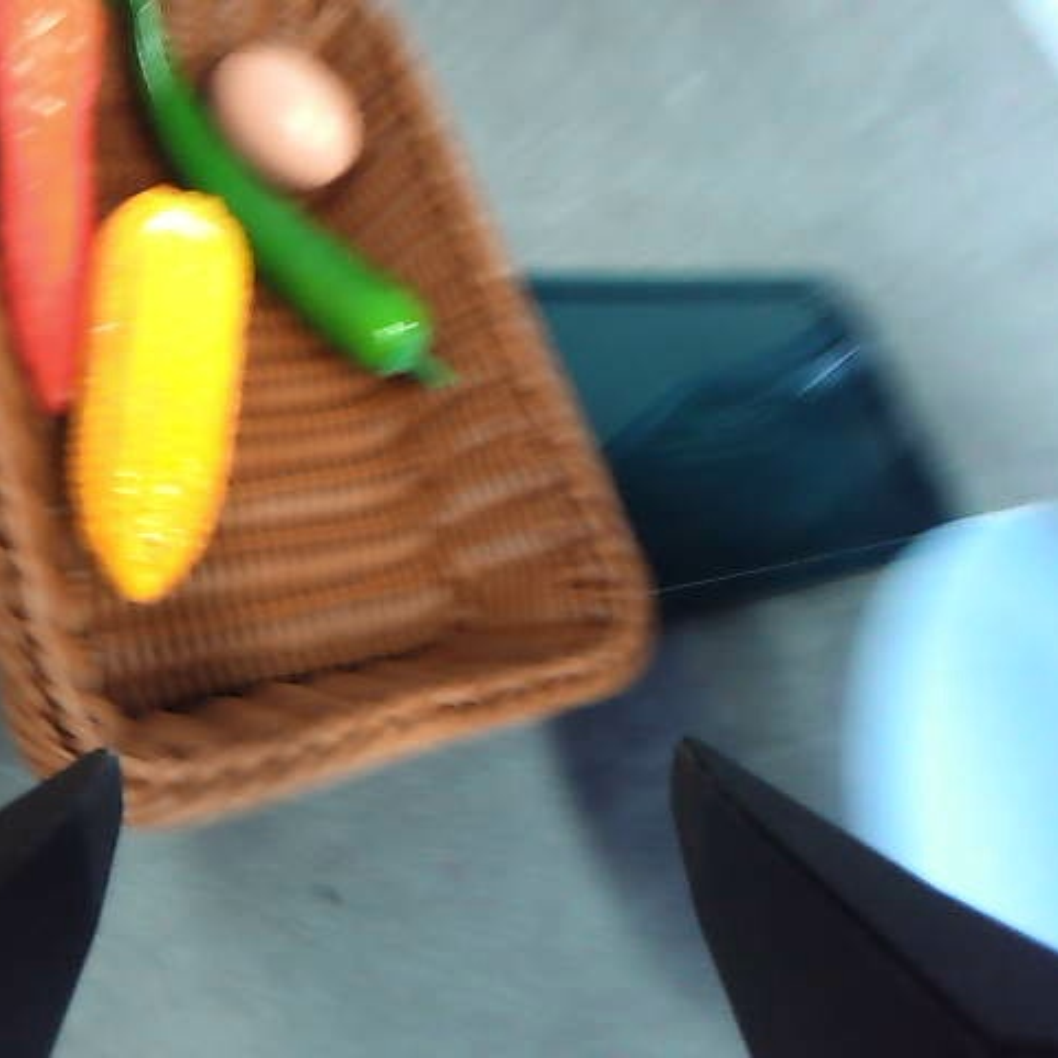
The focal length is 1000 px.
Before I pick it up, is the pinkish egg-like ball at (x=285, y=113) wider than 4 centimeters? Return JSON.
Answer: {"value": true}
Checking: how far is the pinkish egg-like ball at (x=285, y=113) from the green pepper at (x=285, y=232)? Measure in centimetres. Round it. Return JSON.
Answer: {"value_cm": 5}
What's the depth of the brown wicker basket at (x=406, y=662) in this frame? Measure in centimetres. Round it. Return JSON.
Answer: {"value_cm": 33}
Do you think the pinkish egg-like ball at (x=285, y=113) or the red-orange carrot at (x=42, y=157) is closer to the camera? Return JSON.
Answer: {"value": "red-orange carrot"}
